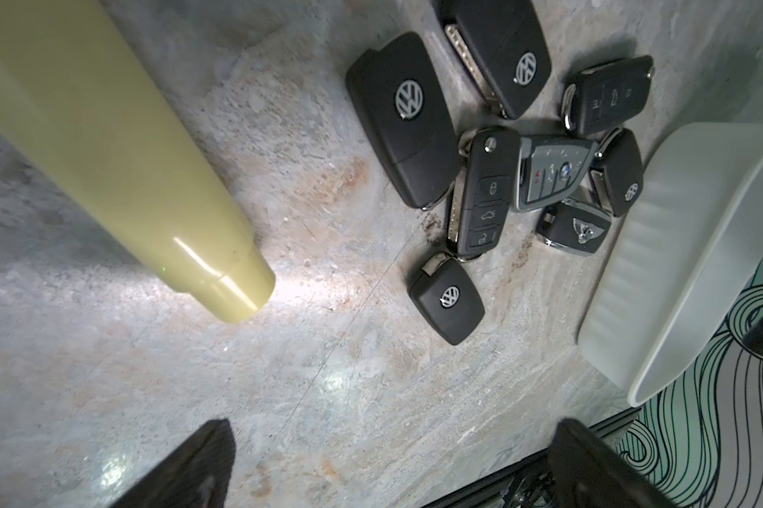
### Pretend the robot grabs the yellow tube and brings it to the car key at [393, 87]. Does the gripper carry it left or right in the frame?
right

### Which way, closer to the camera or farther from it, must the car key be carried to arrive at the yellow tube?
closer

### Is the car key too wide for a parallel gripper with a 1.4 centimetres stroke?
yes

